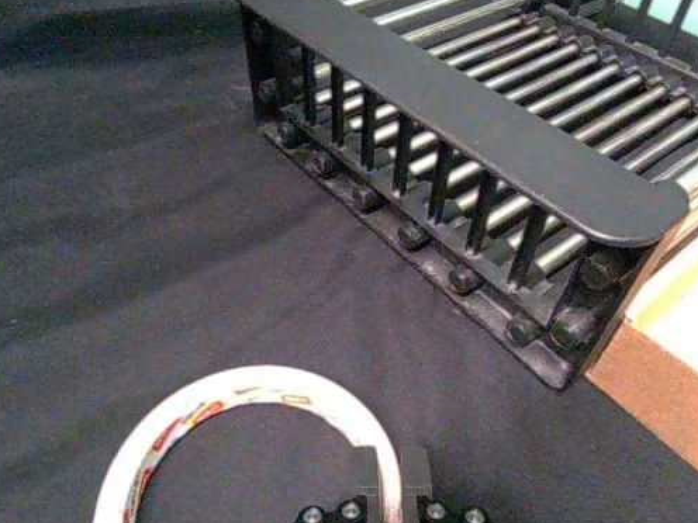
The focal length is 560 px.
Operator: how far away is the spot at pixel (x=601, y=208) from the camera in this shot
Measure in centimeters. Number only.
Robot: 14.1
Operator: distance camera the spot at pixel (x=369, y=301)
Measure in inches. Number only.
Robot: 9.1
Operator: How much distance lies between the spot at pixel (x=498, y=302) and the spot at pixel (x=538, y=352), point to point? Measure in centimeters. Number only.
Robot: 2.6
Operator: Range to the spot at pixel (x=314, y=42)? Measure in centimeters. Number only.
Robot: 20.4
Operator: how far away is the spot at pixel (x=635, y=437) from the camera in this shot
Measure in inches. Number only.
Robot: 7.4
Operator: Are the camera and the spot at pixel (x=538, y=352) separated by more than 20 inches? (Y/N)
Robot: N
